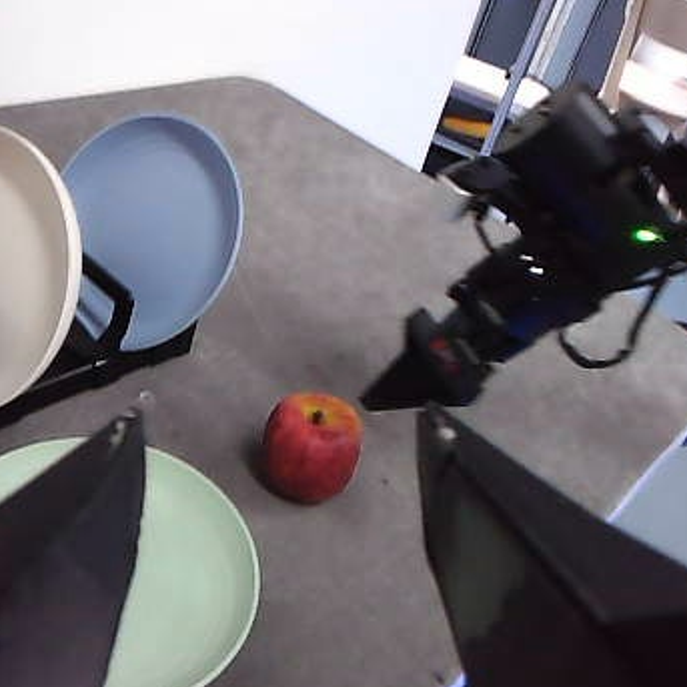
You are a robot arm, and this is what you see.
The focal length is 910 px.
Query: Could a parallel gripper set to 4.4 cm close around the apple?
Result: nope
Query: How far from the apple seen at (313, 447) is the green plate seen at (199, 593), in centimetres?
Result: 12.2 cm
